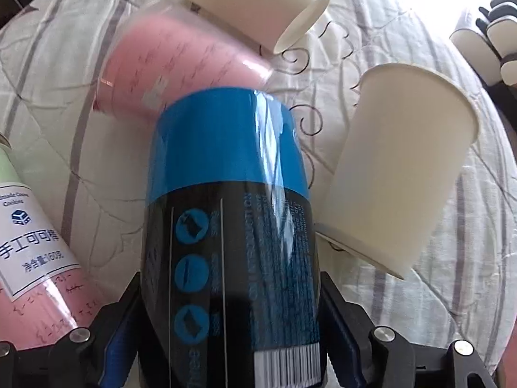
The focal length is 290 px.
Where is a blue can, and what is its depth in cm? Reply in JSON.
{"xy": [232, 348], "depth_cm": 7.1}
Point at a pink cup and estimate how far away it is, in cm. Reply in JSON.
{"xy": [169, 55], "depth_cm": 10.9}
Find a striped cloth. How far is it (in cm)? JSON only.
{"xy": [29, 83], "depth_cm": 16.8}
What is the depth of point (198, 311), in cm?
7.6
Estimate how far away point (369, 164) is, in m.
0.11
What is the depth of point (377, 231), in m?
0.11
